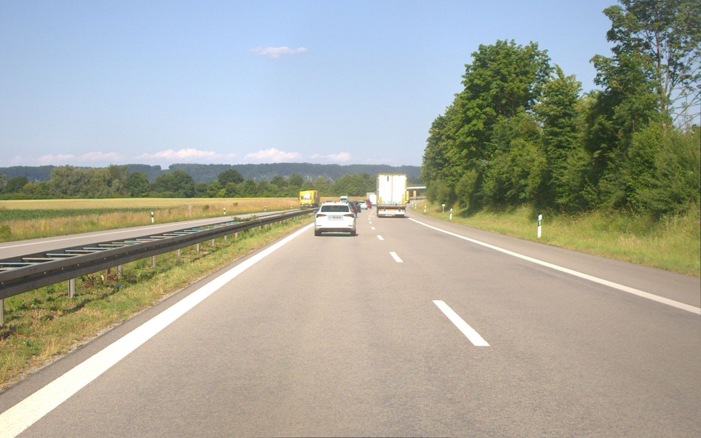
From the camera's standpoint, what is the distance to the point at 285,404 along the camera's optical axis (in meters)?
9.39

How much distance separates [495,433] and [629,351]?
201 inches

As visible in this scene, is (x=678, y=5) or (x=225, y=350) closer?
(x=225, y=350)

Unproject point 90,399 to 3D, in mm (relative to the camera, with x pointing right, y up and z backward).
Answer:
(-1949, -1389, -9478)

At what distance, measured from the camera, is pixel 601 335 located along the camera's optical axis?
14.5 meters

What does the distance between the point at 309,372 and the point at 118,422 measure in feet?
9.42

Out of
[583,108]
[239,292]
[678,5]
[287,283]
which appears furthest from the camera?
[583,108]

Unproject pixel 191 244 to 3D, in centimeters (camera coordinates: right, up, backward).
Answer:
(-351, -66, -2807)

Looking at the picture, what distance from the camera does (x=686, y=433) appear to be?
8352 mm

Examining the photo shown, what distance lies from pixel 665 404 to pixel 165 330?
665cm

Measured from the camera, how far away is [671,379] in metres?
10.9

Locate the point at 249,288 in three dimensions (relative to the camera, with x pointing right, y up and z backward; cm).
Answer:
(-168, -124, -2125)

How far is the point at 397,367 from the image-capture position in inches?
450

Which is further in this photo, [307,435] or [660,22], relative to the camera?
[660,22]

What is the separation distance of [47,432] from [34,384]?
6.84 feet

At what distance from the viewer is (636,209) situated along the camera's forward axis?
5233cm

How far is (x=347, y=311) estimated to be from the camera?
55.9 feet

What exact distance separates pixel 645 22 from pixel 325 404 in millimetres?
44791

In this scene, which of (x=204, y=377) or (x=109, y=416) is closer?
(x=109, y=416)

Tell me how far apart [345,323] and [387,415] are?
21.6ft

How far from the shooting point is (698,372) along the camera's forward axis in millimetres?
11340

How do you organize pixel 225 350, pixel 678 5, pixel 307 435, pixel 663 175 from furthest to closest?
pixel 678 5 > pixel 663 175 > pixel 225 350 > pixel 307 435

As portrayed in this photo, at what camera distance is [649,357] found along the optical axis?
41.0 feet
